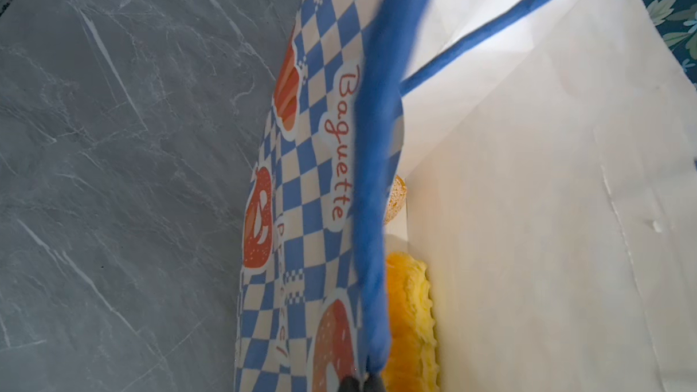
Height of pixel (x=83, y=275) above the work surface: 0.00 metres
